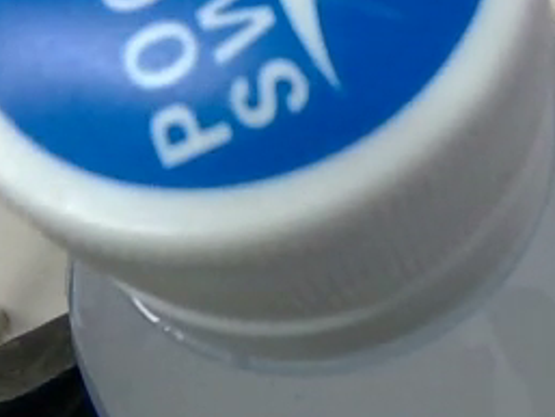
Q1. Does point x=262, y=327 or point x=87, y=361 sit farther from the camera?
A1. Point x=87, y=361

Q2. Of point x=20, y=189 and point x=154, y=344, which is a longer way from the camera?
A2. Point x=154, y=344

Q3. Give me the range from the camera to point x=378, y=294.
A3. 62 mm

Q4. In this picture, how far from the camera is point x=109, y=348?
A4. 93 mm

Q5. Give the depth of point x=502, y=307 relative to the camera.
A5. 80 mm

